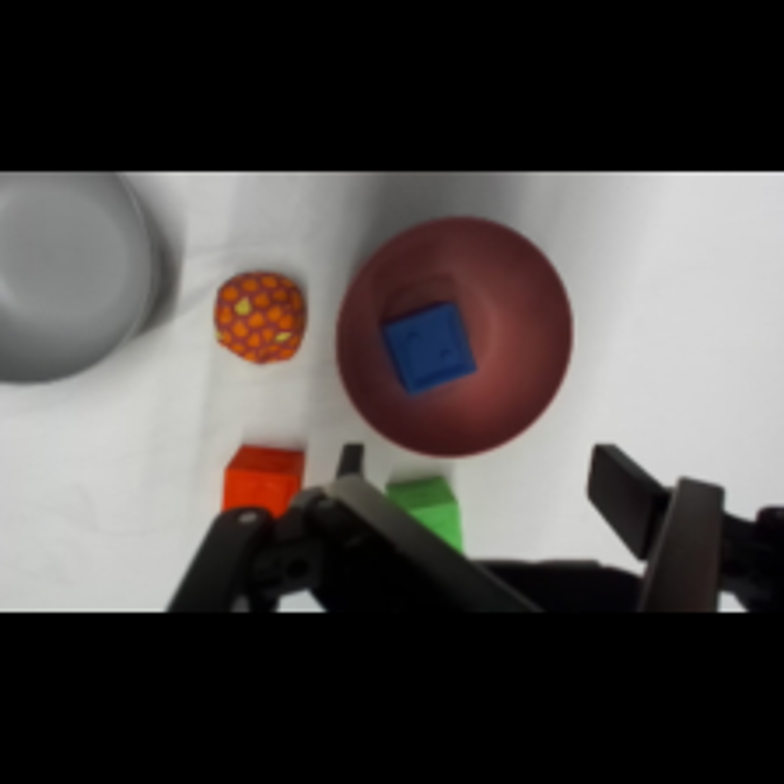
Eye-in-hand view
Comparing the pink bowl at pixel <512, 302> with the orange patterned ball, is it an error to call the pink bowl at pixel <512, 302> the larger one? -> no
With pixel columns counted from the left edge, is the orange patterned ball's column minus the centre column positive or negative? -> negative
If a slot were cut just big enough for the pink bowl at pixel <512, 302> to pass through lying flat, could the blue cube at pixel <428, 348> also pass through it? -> yes
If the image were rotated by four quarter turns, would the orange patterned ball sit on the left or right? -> left
